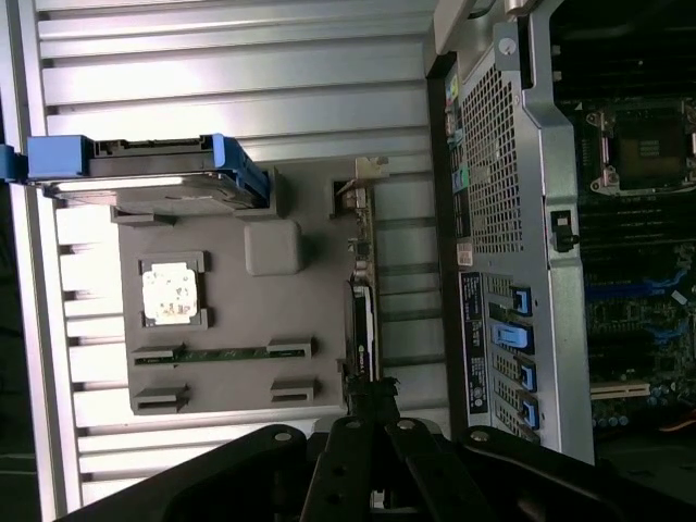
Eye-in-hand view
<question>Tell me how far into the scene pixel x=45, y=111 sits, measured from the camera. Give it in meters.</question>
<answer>0.364 meters</answer>
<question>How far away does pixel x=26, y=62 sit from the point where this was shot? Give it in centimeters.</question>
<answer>36.2 centimeters</answer>
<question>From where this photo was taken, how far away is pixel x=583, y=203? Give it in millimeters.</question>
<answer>351 millimeters</answer>
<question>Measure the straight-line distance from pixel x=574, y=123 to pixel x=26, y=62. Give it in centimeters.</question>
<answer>46.5 centimeters</answer>
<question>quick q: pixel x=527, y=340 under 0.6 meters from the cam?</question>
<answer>yep</answer>
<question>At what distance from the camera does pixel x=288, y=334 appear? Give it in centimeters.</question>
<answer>36.6 centimeters</answer>
